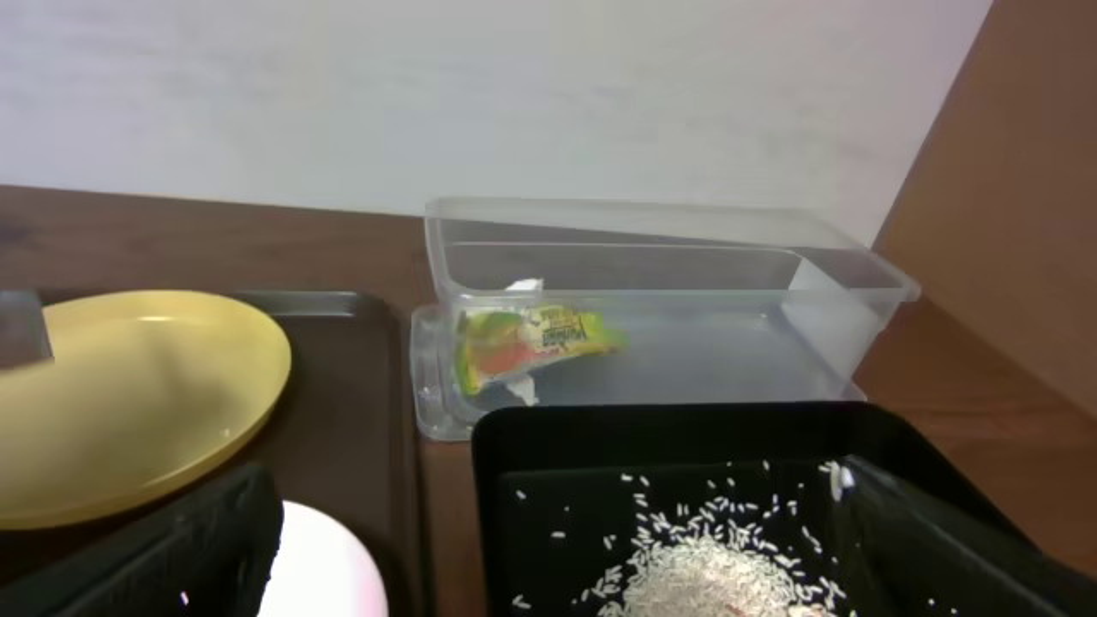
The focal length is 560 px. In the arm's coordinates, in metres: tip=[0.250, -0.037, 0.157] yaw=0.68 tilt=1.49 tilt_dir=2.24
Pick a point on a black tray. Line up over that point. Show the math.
Black tray: at (551, 453)
Going straight down, the gripper lands: below the picture
Gap right in the picture ≈ 0.020 m
Gap up in the picture ≈ 0.168 m
Picture right, in the arm's axes = (cos(yaw), sin(yaw)) = (cos(0.68), sin(0.68)) = (0.778, 0.629)
Picture up, in the arm's axes = (-sin(yaw), cos(yaw)) = (-0.629, 0.778)
Move = gap right · picture right + gap up · picture up = 0.020 · (0.778, 0.629) + 0.168 · (-0.629, 0.778) = (-0.090, 0.143) m
Goal = tip + move = (0.250, -0.037) + (-0.090, 0.143) = (0.160, 0.106) m
Length of the move = √((-0.090)² + 0.143²) = 0.169 m
Already lined up (within 0.02 m)? 0.169 ≥ 0.02, so no
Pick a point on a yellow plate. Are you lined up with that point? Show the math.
Yellow plate: at (131, 413)
Going straight down, the gripper lands: below the picture
Gap right in the picture ≈ -0.217 m
Gap up in the picture ≈ 0.173 m
Picture right, in the arm's axes = (cos(yaw), sin(yaw)) = (cos(0.68), sin(0.68)) = (0.778, 0.629)
Picture up, in the arm's axes = (-sin(yaw), cos(yaw)) = (-0.629, 0.778)
Move = gap right · picture right + gap up · picture up = -0.217 · (0.778, 0.629) + 0.173 · (-0.629, 0.778) = (-0.278, -0.002) m
Goal = tip + move = (0.250, -0.037) + (-0.278, -0.002) = (-0.028, -0.039) m
Length of the move = √((-0.278)² + (-0.002)²) = 0.278 m
Lined up (within 0.02 m)? 0.278 ≥ 0.02, so no
